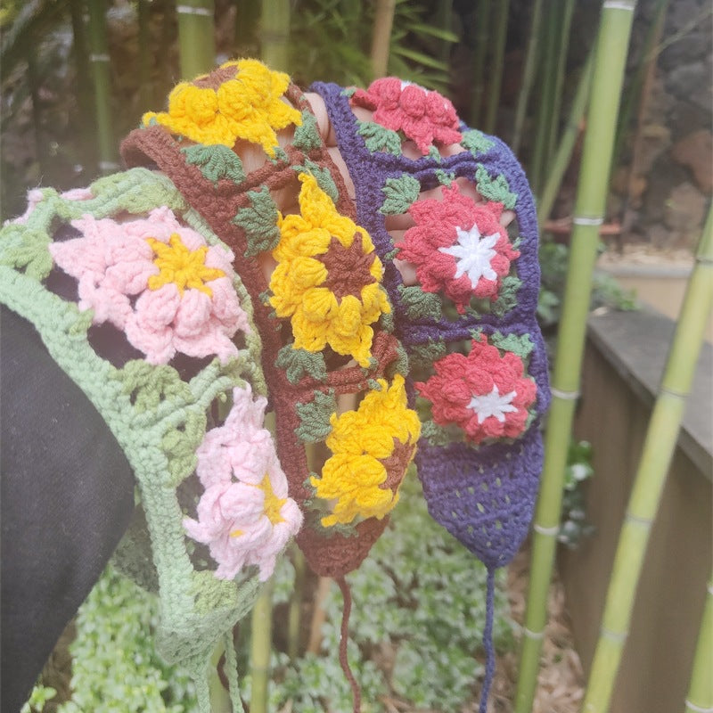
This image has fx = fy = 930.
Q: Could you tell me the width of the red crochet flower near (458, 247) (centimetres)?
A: 5.8 cm.
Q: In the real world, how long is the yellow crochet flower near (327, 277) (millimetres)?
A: 85 mm.
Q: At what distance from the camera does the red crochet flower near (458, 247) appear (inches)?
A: 17.0 in.
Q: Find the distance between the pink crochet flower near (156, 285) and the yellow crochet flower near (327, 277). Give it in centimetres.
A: 7.3 cm.
